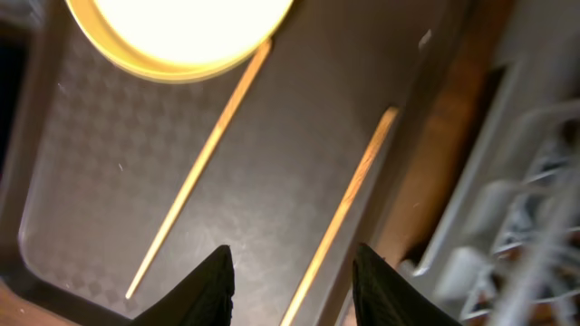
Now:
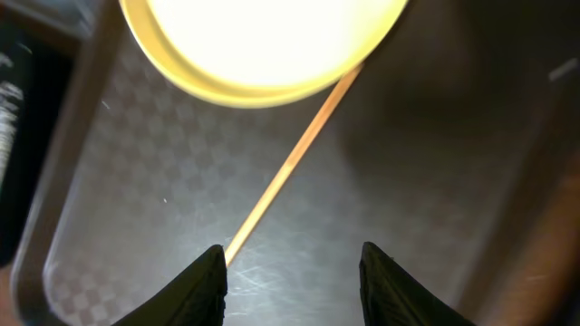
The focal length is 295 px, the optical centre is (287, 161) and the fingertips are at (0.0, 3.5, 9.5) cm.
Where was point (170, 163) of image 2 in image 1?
[123, 135]
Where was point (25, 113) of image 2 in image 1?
out of view
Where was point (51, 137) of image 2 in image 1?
[14, 118]
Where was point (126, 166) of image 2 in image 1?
[84, 140]
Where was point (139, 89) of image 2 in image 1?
[89, 71]
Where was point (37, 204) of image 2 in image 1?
[5, 182]
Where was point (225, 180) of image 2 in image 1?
[169, 145]
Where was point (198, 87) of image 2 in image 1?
[141, 67]
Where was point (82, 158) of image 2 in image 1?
[44, 136]
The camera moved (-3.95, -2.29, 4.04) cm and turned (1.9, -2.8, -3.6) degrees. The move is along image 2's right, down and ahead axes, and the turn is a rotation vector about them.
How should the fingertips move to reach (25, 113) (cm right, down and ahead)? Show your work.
Same point in image 1: out of view, so can't triangulate
Depth ≈ 21.9 cm
Right of the camera ≈ -19.7 cm
Down from the camera ≈ -3.6 cm
Offset = (right, down, depth) − fingertips = (-19.7, -3.6, 21.9) − (0.0, 3.5, 9.5) = (-19.7, -7.1, 12.4) cm
Between the fingers? no
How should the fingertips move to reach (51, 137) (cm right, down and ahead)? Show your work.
Same point in image 1: (14, 118)
Lens distortion: small
Corrected for the turn = (14, 118) rotated by (-1.9, 2.8, 3.6) degrees = (44, 114)
Shift in y = 114 − 137 = -23 px
Pixels from centre = 114 − 161 = -47 px
Depth = (focal length × move down − pixels from centre × move ahead) / shift = (295 × (-2.29) − (-47) × 4.04) / (-23) = (-675.55 − (-189.88)) / (-23) = -485.67 / (-23) = 21.1 cm
Right of the camera ≈ -17.1 cm
Down from the camera ≈ -1.8 cm
Offset = (right, down, depth) − fingertips = (-17.1, -1.8, 21.1) − (0.0, 3.5, 9.5) = (-17.1, -5.3, 11.6) cm
Between the fingers? no
